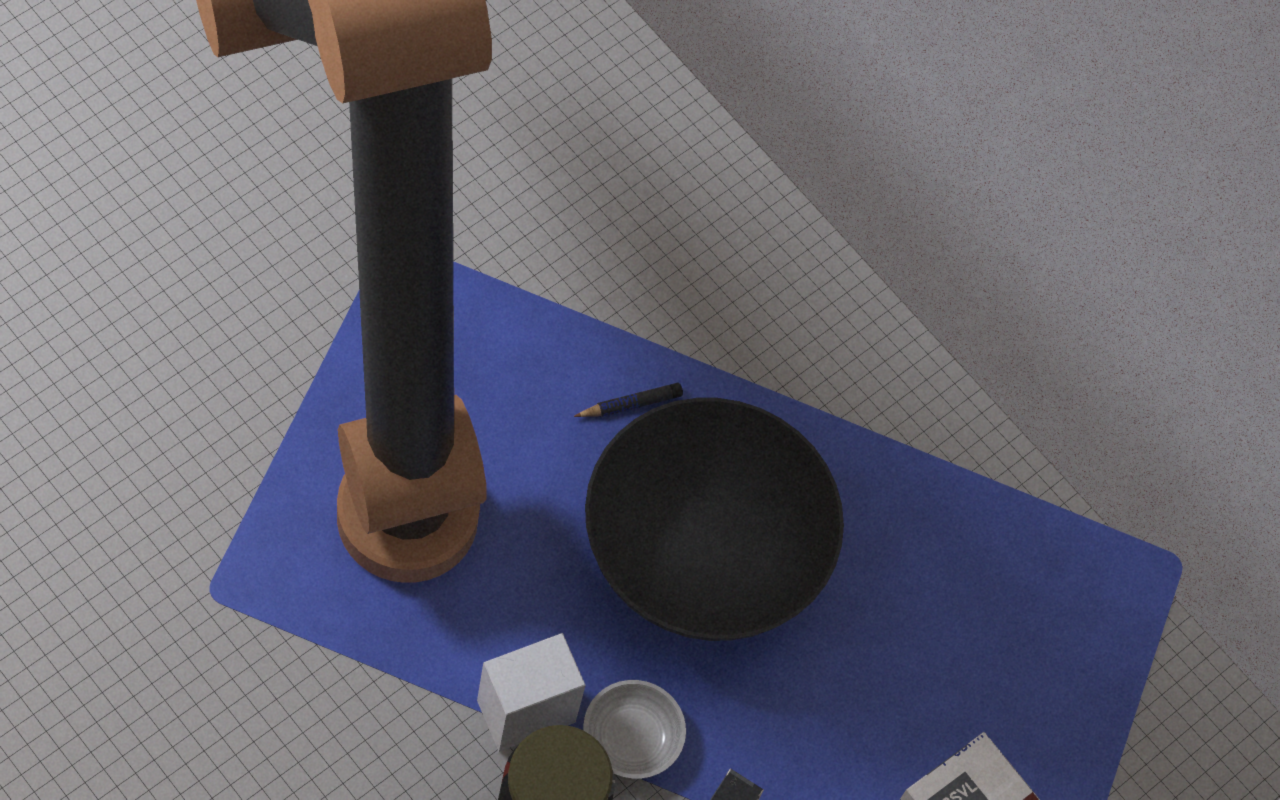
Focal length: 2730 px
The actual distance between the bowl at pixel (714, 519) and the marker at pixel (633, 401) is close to 0.1 m.
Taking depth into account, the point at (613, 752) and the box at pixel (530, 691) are 0.1 m apart.
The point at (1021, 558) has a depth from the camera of 2.1 m.
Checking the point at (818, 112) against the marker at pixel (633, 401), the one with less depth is the marker at pixel (633, 401).
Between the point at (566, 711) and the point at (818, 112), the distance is 1.3 m.
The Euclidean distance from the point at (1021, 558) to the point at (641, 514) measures 0.3 m.
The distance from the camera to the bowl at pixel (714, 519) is 2.1 m.
